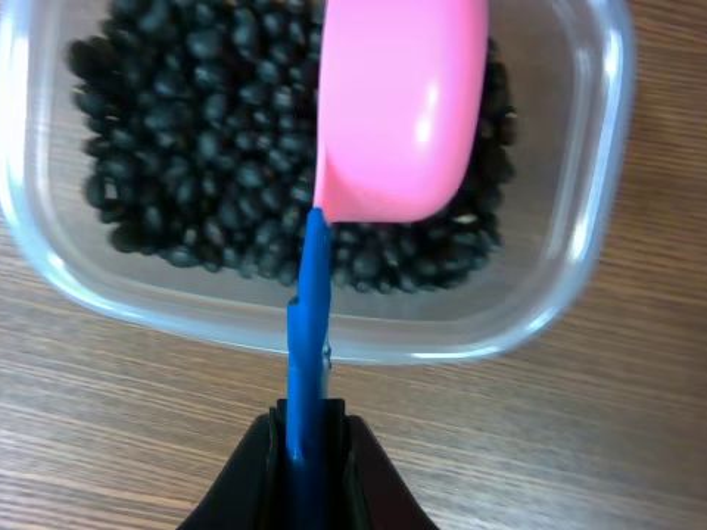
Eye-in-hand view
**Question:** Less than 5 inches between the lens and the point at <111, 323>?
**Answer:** No.

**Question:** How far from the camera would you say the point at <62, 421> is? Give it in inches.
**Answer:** 7.8

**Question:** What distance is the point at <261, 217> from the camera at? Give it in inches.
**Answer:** 6.3

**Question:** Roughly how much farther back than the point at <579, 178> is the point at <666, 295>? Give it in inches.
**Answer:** 3.2

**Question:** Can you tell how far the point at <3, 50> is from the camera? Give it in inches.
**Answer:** 4.4

